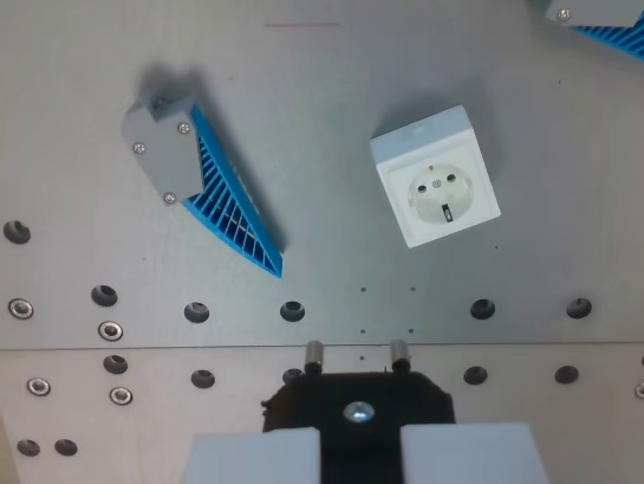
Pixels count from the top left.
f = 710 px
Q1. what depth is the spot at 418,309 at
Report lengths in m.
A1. 0.521

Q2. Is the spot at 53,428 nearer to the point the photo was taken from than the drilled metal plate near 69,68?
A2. No

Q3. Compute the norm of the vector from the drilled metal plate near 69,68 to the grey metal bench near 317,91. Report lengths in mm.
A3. 151

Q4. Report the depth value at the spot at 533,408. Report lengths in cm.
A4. 56.4

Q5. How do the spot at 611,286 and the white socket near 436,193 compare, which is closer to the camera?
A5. white socket near 436,193

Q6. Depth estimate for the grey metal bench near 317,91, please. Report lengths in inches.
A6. 17.6

